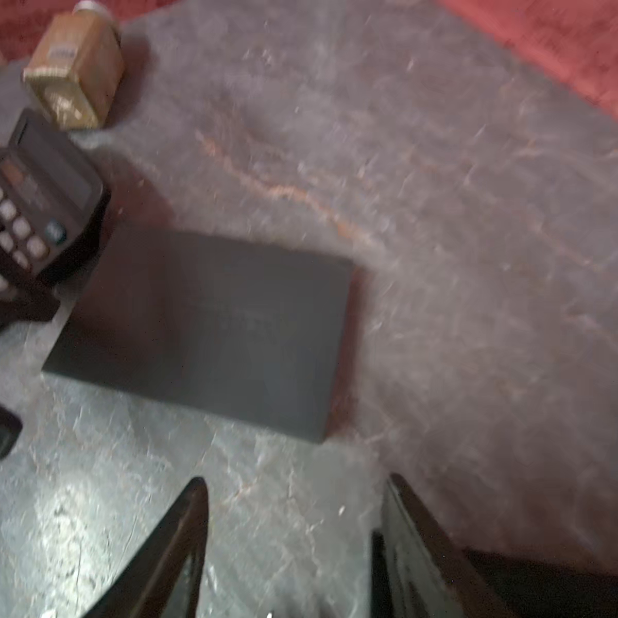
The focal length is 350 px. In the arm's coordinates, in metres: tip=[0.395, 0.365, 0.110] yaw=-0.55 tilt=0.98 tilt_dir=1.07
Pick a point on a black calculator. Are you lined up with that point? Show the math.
Black calculator: pixel (17, 225)
Where the gripper would land, going straight down: (299, 503)
Error right in the image ≈ -0.191 m
Error up in the image ≈ 0.158 m
Image right, in the arm's axes = (cos(yaw), sin(yaw)) = (cos(-0.55), sin(-0.55)) = (0.853, -0.523)
Image up, in the arm's axes = (-sin(yaw), cos(yaw)) = (0.523, 0.853)
Move = error right × image right + error up × image up = -0.191 × (0.853, -0.523) + 0.158 × (0.523, 0.853) = (-0.080, 0.235) m
Target = tip + move = (0.395, 0.365) + (-0.080, 0.235) = (0.315, 0.600) m
Distance to move = √((-0.080)² + 0.235²) = 0.248 m
Lined up (within 0.02 m)? 0.248 ≥ 0.02, so no
